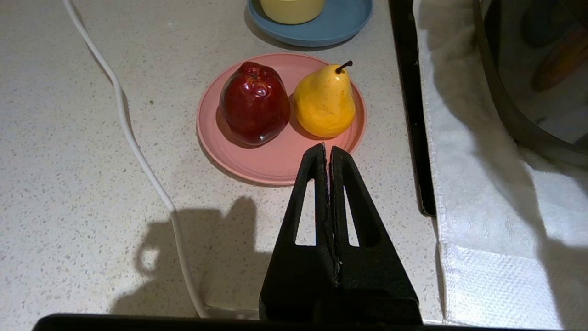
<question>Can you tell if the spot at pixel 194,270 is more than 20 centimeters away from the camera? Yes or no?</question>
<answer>Yes.</answer>
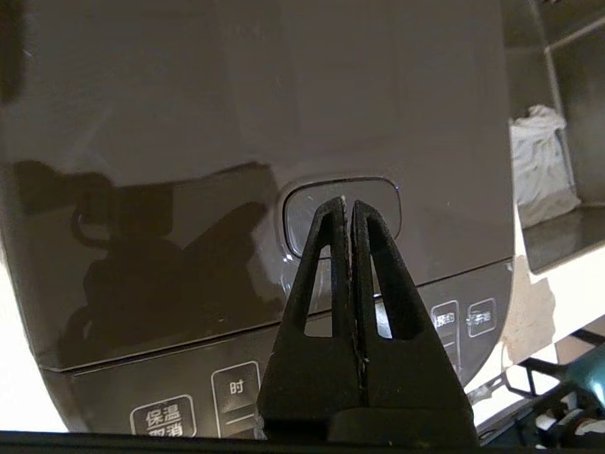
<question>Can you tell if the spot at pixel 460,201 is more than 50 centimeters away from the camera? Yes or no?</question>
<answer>No.</answer>
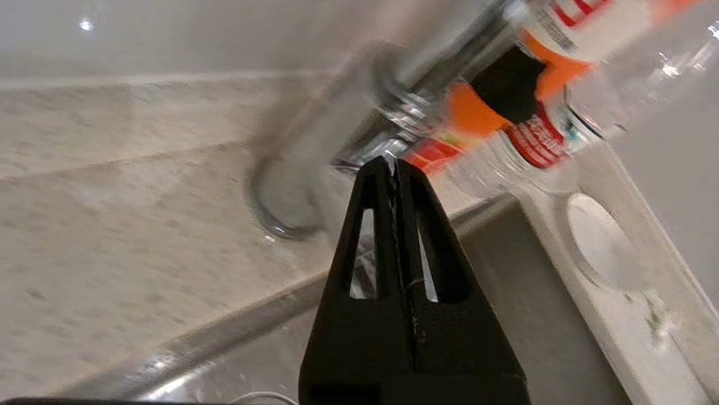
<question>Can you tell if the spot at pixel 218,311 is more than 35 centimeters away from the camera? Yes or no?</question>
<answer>No.</answer>
